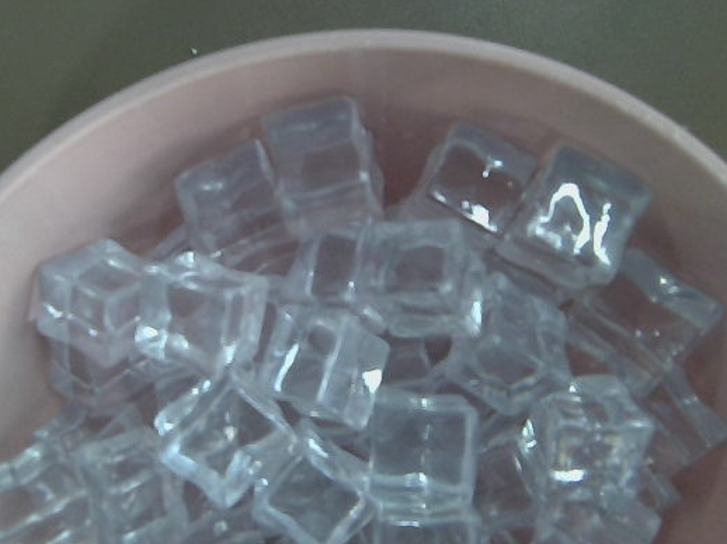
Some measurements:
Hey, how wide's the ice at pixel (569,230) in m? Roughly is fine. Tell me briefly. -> 0.02m wide.
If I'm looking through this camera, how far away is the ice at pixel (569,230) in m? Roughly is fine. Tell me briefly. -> Maybe 0.14m.
